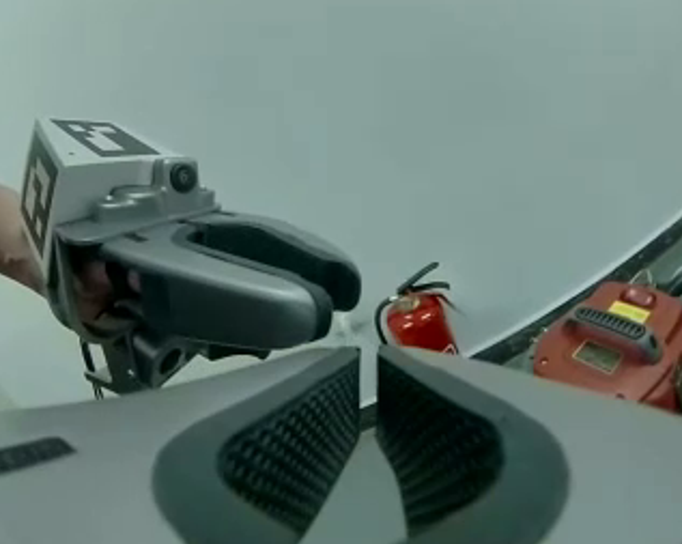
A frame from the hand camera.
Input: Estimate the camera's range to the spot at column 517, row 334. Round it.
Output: about 89 centimetres
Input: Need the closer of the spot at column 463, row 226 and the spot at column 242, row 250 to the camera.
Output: the spot at column 242, row 250
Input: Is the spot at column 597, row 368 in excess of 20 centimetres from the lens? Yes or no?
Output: yes
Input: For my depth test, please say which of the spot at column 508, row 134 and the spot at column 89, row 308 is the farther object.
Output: the spot at column 508, row 134
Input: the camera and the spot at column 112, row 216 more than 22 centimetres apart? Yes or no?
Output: no
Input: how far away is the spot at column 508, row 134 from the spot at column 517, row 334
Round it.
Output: about 58 centimetres
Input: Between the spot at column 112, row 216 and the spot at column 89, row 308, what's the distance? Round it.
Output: about 5 centimetres
